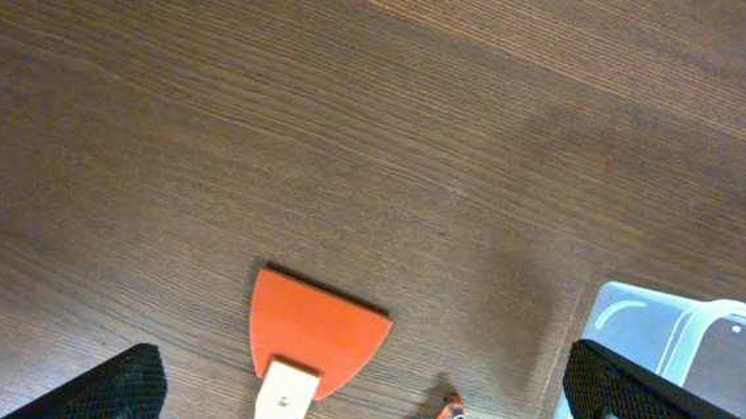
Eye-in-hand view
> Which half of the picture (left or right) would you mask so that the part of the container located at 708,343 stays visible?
left
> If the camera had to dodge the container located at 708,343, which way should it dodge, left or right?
left
